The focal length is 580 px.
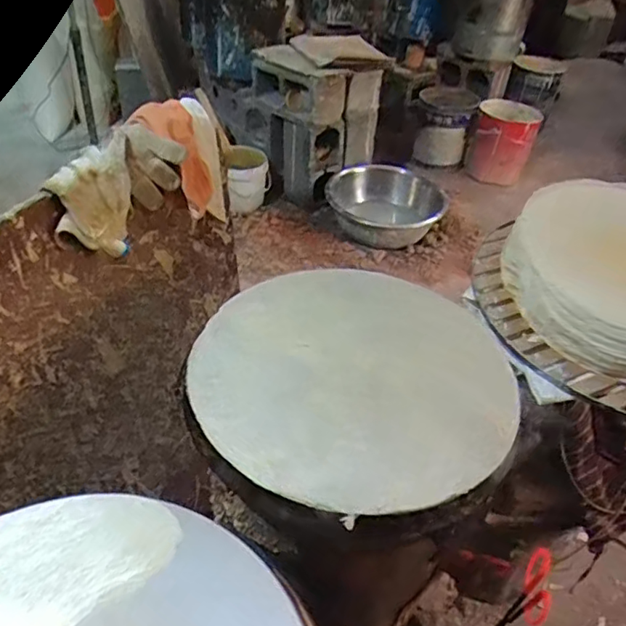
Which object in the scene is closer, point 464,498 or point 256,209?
point 464,498

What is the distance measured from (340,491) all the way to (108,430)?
0.51 m

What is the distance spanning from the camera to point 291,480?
577 mm

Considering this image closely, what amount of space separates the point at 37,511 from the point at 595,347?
0.70 meters

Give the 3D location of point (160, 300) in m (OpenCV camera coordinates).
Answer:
(-0.251, -0.021, 0.955)

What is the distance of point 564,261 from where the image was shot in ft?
2.91

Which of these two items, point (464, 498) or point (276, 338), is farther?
point (276, 338)

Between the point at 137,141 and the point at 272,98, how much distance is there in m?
1.99

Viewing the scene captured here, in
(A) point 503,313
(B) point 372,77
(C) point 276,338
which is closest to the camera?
(C) point 276,338

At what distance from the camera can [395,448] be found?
0.62 meters

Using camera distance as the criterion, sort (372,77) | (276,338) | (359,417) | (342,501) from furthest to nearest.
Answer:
(372,77)
(276,338)
(359,417)
(342,501)

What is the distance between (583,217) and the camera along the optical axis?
989 mm

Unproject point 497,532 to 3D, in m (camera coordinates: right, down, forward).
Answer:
(0.369, 0.438, 1.156)

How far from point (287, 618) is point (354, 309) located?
39.9cm

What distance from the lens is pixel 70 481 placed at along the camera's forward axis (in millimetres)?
871

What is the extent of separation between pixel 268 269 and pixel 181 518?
6.106 feet

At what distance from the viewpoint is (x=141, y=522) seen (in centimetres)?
52.5

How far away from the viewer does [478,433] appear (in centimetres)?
64.5

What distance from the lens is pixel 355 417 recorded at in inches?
24.95

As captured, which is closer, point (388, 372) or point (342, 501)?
point (342, 501)

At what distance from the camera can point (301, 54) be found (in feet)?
8.29

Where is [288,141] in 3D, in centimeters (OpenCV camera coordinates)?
(-11.1, -78.7, 265.4)

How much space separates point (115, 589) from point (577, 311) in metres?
0.66
